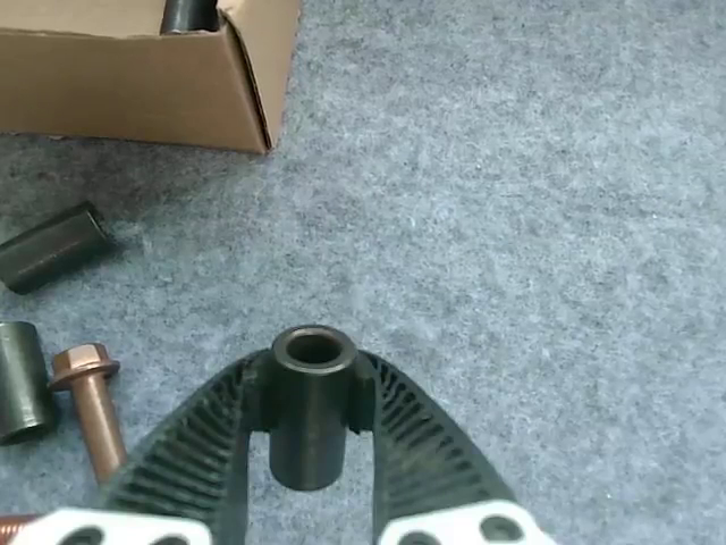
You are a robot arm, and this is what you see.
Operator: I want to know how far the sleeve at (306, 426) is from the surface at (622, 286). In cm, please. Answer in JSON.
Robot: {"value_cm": 12.1}
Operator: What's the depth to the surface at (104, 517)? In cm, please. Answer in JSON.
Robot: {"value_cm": 7.3}
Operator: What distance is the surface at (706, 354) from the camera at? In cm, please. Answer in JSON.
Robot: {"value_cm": 16.7}
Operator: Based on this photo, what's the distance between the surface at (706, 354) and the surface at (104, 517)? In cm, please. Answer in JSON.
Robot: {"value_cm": 17.6}
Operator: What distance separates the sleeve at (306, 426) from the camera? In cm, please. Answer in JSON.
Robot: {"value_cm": 11.2}
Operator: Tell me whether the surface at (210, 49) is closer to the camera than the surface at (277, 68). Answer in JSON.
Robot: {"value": true}
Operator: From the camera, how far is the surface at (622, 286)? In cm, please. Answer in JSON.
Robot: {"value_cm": 17.5}
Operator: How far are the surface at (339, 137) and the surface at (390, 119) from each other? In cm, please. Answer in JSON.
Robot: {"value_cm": 2.1}
